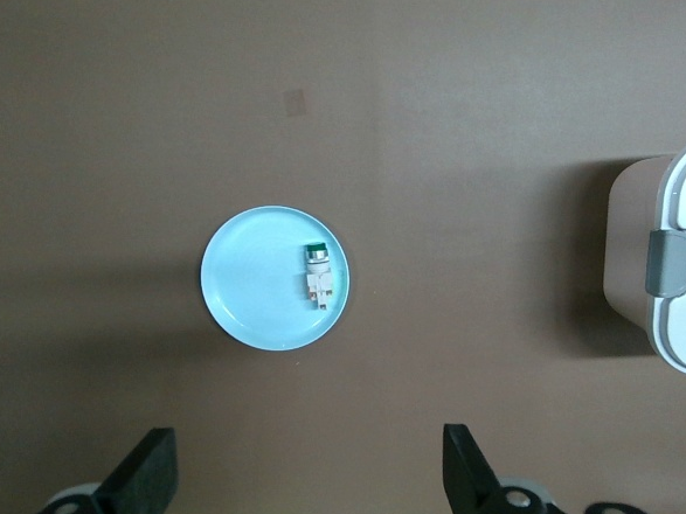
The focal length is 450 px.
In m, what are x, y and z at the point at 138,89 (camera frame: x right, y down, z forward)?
(-0.246, -0.202, 0.543)

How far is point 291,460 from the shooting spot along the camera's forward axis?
0.627m

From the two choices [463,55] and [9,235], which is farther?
[9,235]

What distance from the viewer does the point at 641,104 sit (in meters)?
0.546

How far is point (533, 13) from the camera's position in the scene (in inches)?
20.83

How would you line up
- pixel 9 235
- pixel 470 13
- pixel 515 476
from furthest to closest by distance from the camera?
pixel 515 476 → pixel 9 235 → pixel 470 13

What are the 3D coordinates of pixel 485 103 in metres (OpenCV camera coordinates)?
(0.171, -0.185, 0.546)

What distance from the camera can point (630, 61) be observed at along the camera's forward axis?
1.766 feet

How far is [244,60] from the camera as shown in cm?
53.8

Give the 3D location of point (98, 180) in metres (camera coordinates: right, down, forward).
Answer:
(-0.305, -0.095, 0.561)

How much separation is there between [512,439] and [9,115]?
2.539 feet

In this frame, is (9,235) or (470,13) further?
(9,235)

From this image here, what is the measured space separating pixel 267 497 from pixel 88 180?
49.2 centimetres

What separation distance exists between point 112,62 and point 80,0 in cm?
7.5

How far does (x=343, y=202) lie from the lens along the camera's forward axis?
0.566m

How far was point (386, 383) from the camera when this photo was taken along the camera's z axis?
1.992 feet

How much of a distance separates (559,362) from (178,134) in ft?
1.877

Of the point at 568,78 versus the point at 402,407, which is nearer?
the point at 568,78

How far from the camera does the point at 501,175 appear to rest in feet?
1.839

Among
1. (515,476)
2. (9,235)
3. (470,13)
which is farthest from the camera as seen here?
(515,476)

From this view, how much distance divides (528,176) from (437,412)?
332 millimetres

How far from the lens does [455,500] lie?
0.133m

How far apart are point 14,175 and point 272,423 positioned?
460mm
